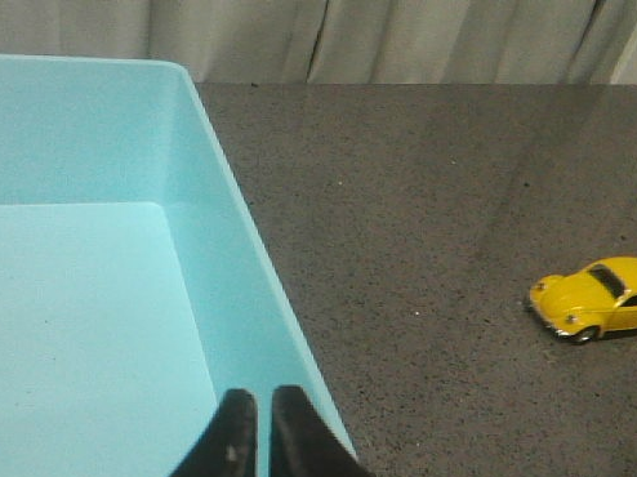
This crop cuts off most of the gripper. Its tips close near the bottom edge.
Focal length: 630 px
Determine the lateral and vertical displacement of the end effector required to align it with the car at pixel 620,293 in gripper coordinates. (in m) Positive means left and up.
(-0.235, -0.079)
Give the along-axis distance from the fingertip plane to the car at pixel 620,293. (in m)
0.284
